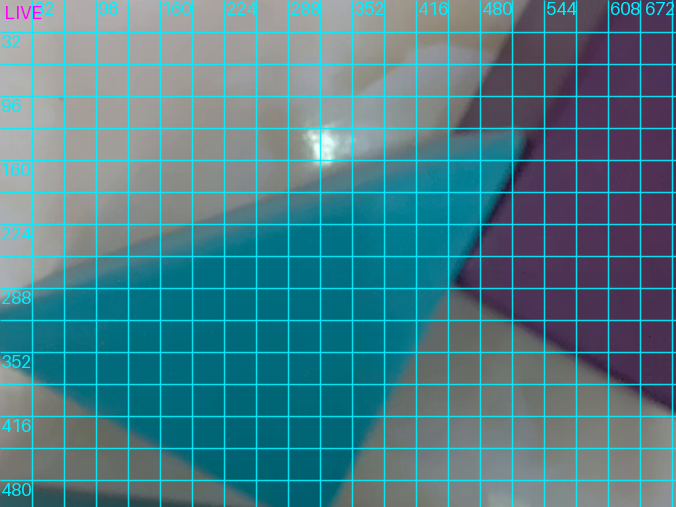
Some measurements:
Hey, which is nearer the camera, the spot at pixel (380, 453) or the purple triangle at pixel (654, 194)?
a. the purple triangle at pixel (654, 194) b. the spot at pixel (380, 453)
a
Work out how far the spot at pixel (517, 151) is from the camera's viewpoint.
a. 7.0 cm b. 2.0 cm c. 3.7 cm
a
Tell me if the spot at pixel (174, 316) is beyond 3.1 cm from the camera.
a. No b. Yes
b
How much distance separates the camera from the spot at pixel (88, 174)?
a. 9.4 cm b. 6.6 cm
a
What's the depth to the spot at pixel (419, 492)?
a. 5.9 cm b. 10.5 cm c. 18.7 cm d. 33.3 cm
b
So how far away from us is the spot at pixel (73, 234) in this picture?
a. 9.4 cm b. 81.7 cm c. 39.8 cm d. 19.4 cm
a
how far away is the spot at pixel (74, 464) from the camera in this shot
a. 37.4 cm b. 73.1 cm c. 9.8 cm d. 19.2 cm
c
